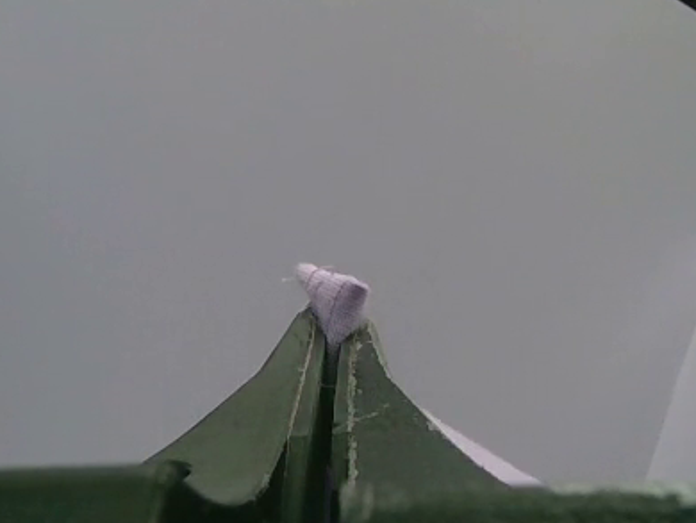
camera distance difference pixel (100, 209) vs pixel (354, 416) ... 69.3 centimeters
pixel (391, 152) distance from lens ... 87.4 centimeters
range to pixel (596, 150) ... 96.7 centimeters
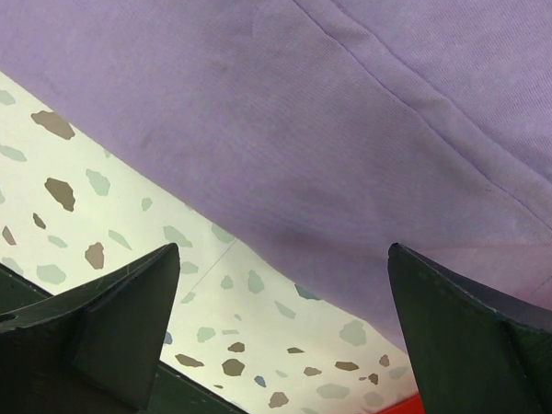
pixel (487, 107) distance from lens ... 13.1 centimeters
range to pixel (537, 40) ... 11.8 centimeters
